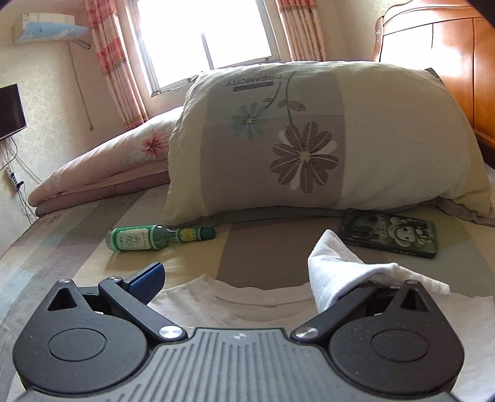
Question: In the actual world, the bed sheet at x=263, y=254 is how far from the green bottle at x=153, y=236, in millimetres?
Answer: 208 millimetres

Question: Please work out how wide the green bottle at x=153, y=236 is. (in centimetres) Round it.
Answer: 4 centimetres

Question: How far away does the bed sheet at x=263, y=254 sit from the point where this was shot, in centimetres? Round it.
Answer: 33 centimetres

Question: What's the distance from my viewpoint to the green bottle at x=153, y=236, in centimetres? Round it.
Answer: 41 centimetres

